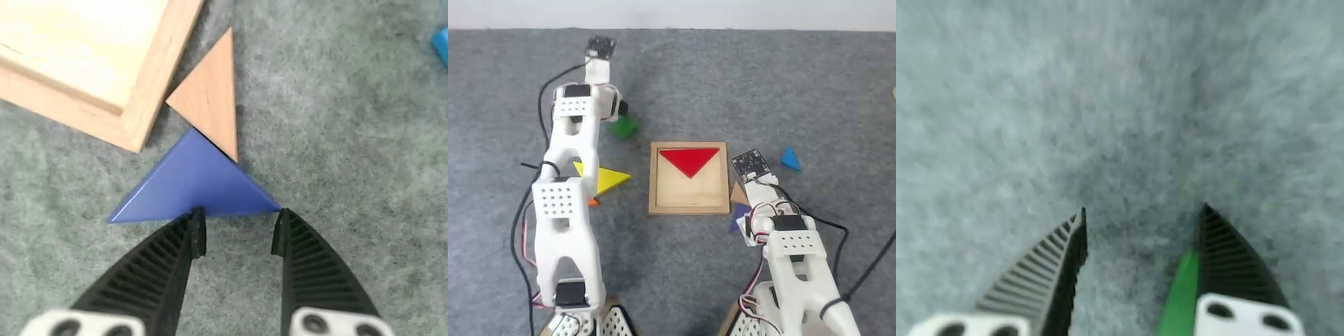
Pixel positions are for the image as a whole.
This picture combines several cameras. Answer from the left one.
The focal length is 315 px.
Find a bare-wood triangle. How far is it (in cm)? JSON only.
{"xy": [210, 94], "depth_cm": 11.2}
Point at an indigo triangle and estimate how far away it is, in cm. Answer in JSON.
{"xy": [192, 185], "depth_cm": 11.5}
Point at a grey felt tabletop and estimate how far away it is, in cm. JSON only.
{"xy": [364, 125], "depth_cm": 12.9}
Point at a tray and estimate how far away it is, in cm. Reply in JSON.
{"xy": [151, 77], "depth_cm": 11.2}
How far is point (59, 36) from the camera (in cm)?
11.1
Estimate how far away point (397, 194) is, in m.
0.135
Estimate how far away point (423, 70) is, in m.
0.129
